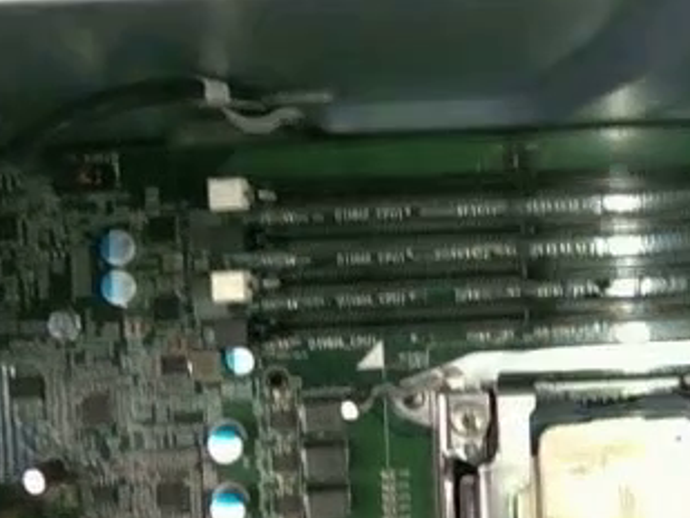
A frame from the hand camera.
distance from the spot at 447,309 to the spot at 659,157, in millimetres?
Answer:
64 mm
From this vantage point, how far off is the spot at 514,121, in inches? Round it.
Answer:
8 in
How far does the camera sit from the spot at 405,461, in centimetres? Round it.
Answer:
22 cm
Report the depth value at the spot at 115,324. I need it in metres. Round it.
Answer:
0.21 m
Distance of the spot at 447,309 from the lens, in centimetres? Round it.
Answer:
22 cm
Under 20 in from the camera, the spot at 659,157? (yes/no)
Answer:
yes
